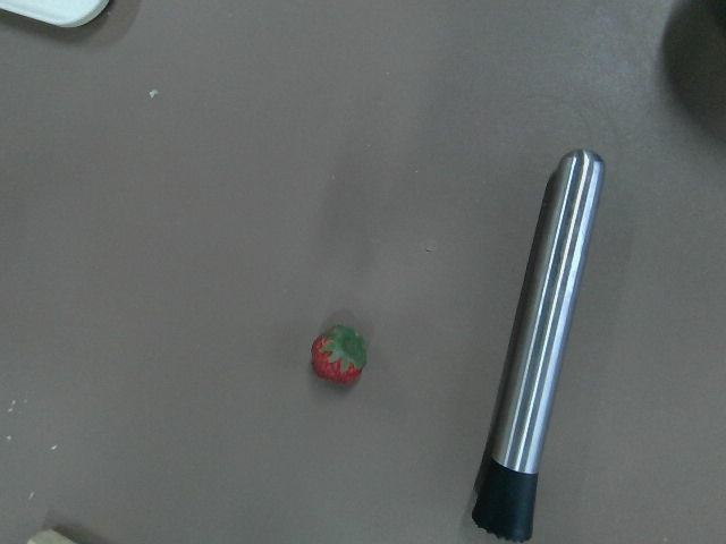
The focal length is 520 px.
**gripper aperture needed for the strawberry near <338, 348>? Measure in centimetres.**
3 cm.

